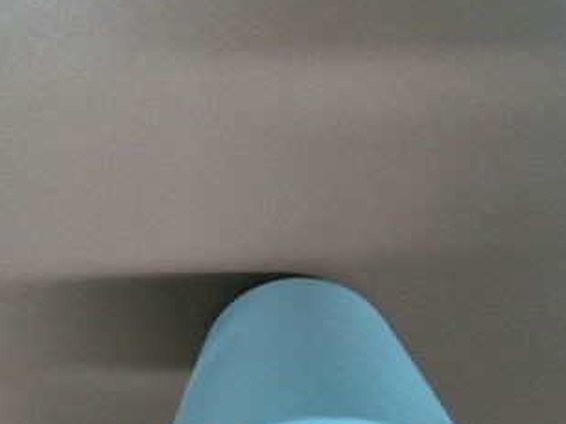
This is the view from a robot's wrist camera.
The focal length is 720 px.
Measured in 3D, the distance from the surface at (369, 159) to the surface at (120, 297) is 0.08 metres.
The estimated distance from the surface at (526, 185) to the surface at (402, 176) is 0.03 metres.
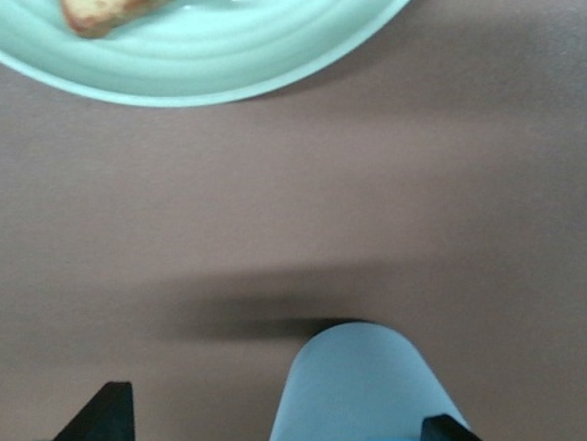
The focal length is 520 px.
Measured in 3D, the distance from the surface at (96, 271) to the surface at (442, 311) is 0.14 metres.
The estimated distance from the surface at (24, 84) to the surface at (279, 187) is 0.10 metres.
